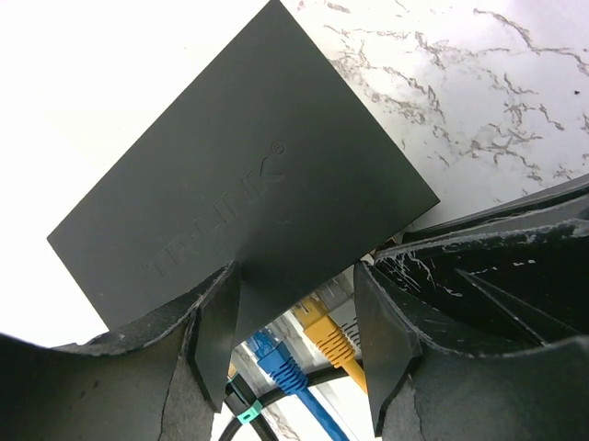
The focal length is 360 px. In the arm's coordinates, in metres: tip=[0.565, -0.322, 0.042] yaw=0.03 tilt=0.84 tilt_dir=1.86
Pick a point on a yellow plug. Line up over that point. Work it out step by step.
Yellow plug: at (319, 328)
Spot straight below the gripper: (295, 266)
Gap right in the picture ≈ 0.008 m
Gap up in the picture ≈ -0.028 m
Picture right, in the arm's axes = (cos(yaw), sin(yaw)) = (cos(0.03), sin(0.03)) = (1.000, 0.030)
Picture up, in the arm's axes = (-sin(yaw), cos(yaw)) = (-0.030, 1.000)
Move = gap right × picture right + gap up × picture up = 0.008 × (1.000, 0.030) + (-0.028) × (-0.030, 1.000) = (0.009, -0.028) m
Goal = tip + move = (0.565, -0.322) + (0.009, -0.028) = (0.574, -0.350) m
Distance to move = √(0.009² + (-0.028)²) = 0.029 m
Already lined up (within 0.02 m)? 0.029 ≥ 0.02, so no
